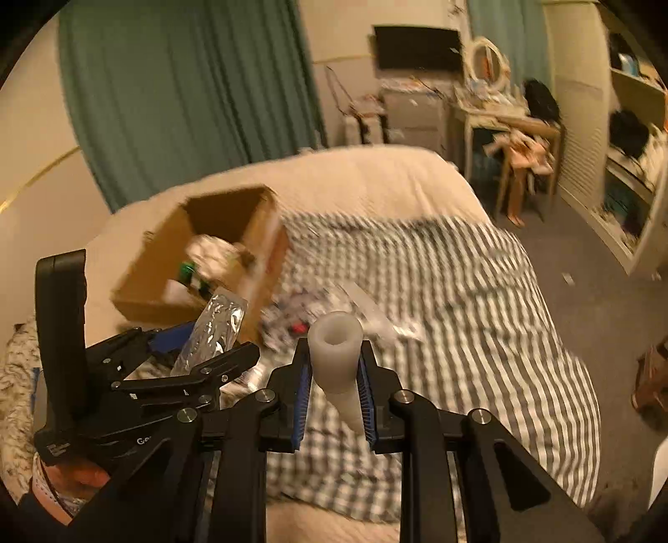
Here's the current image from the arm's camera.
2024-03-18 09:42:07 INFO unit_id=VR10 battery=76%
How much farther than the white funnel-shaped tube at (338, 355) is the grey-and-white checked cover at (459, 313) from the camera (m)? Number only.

0.233

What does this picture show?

A black gripper holds a white tubular object over a bed with a checked cover and an open cardboard box, in a bedroom with green curtains and furniture along the back.

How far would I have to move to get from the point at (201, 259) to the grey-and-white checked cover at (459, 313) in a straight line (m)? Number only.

0.404

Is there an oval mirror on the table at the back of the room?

Yes, an oval mirror stands on the table at the back.

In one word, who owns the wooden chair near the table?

Unknown

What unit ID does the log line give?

The unit ID is VR10.

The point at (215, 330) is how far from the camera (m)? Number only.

0.184

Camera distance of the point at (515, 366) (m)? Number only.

0.247

